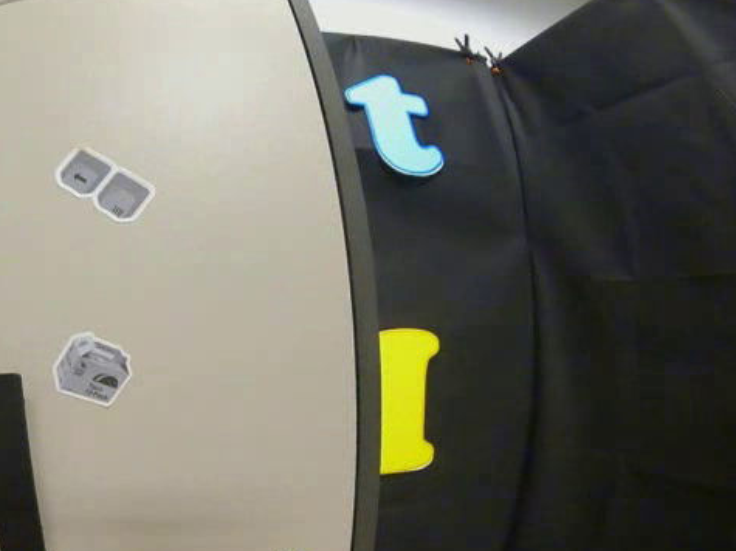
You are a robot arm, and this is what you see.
1. How far from the camera would you say the spot at pixel (414, 282) is, in cm?
105.4
2. Using depth, how far is the spot at pixel (468, 491) from the spot at pixel (499, 483), in cm?
8.8
3. Depth of the spot at pixel (178, 42) from the viewer, in cm?
34.1
4. Tell me the distance from the viewpoint to the spot at pixel (509, 499). Report lengths in cm.
108.3
5. Is the spot at pixel (58, 61) less than 20 cm out from the lens? (Y/N)
N.
